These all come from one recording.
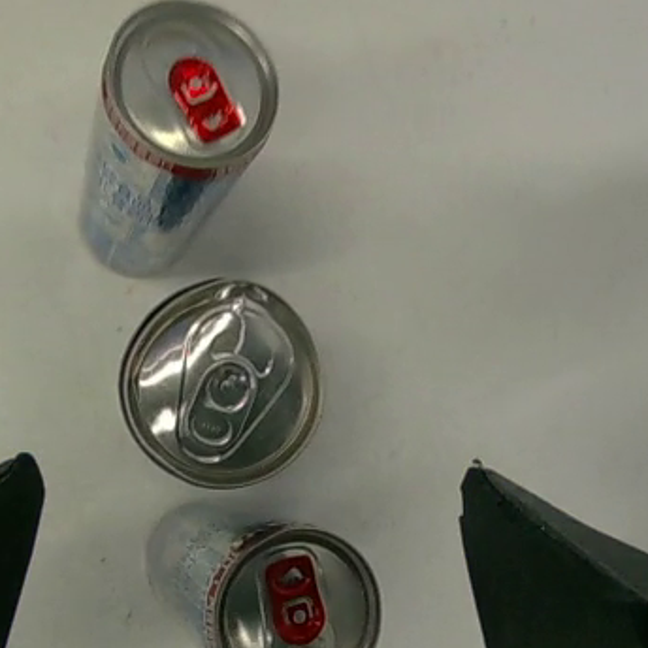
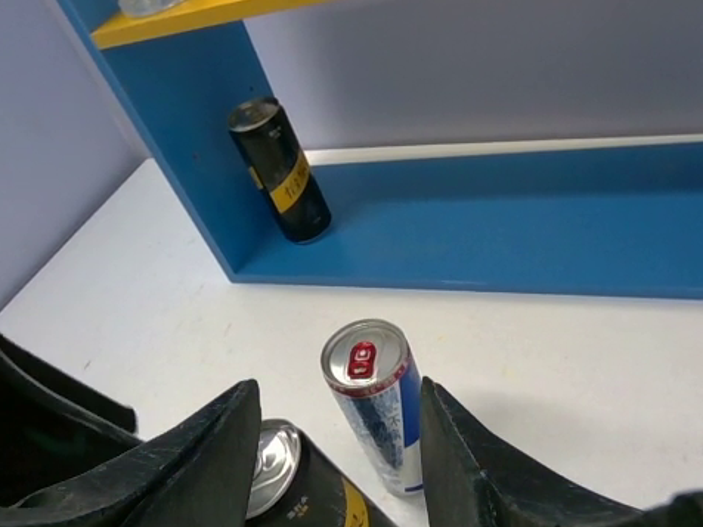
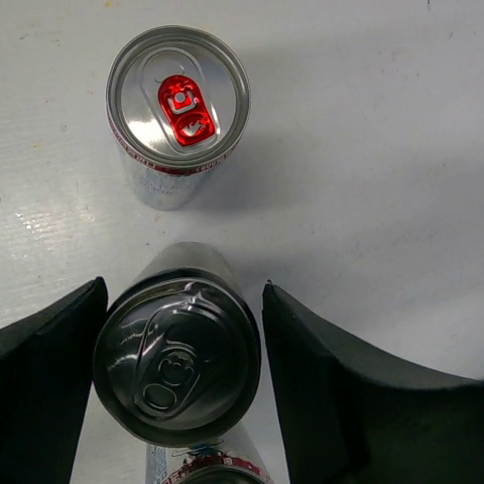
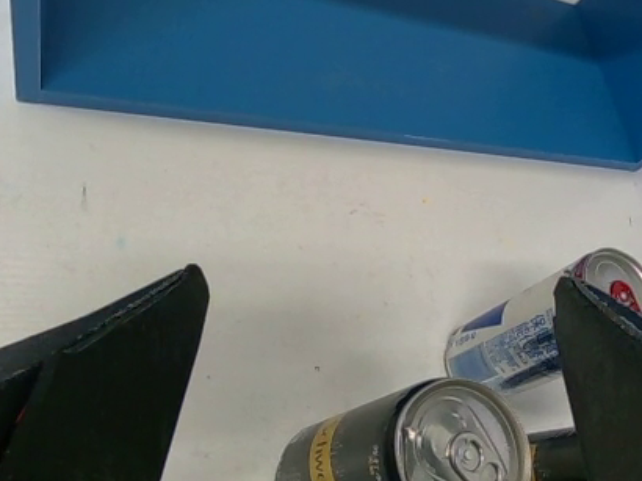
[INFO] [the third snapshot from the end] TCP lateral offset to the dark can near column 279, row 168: Left by 7.3 cm.
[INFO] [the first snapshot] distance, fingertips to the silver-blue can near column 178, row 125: 11.8 cm.
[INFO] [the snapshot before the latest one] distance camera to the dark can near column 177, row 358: 12.0 cm.
